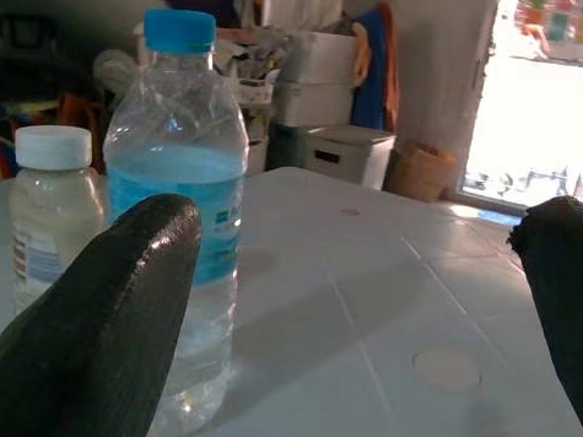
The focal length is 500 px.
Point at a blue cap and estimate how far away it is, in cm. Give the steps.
Position in the image: (174, 31)
Edges: (143, 29), (215, 34)
Size in pixels = sqrt((215 - 143)^2 + (34 - 29)^2) = 72 px
Physical size: about 3.1 cm
Distance = focal length * physical size / size in pixels = 500 * 3.1 / 72 = 21.5 cm
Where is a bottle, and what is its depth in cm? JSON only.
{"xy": [177, 135], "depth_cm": 21.6}
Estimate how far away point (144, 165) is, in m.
0.215
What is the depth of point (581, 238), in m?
0.082
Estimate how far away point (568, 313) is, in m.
0.083
